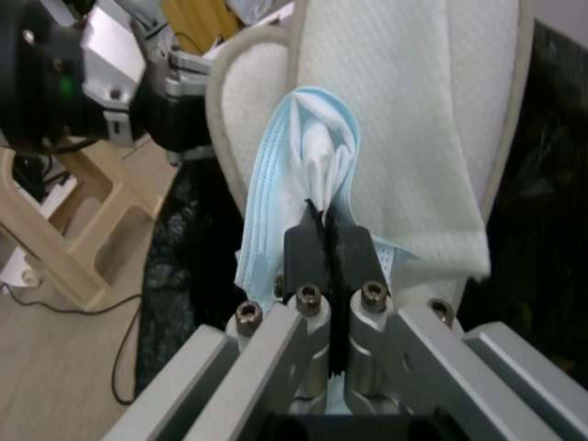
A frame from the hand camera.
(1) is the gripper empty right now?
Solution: no, it's holding something
(2) Find which of the point at [353, 38] and the point at [237, 161] lies farther from the camera.
Solution: The point at [237, 161].
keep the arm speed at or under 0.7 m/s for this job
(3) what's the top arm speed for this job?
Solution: 0.7 m/s
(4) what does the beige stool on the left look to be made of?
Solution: it looks like it's made of plastic.
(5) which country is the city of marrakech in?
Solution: marrakech is in morocco.
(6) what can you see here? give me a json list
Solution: ["face mask", "gripper", "white padded fabric", "black plastic", "beige plastic stool", "black cable", "robot arm"]
